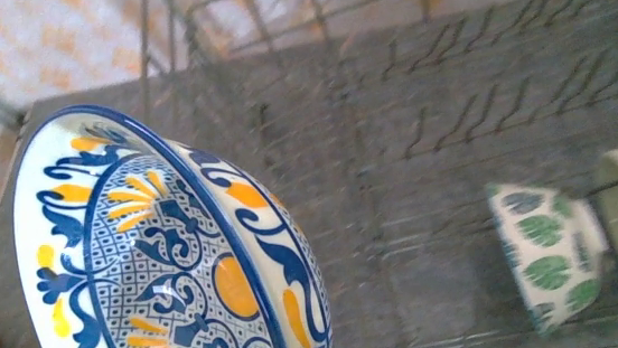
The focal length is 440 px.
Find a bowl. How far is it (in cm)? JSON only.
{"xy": [553, 240], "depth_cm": 27.7}
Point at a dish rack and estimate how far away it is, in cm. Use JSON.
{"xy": [381, 131], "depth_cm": 49.9}
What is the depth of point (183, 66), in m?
0.65
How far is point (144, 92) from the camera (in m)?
0.65
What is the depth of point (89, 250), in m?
0.15
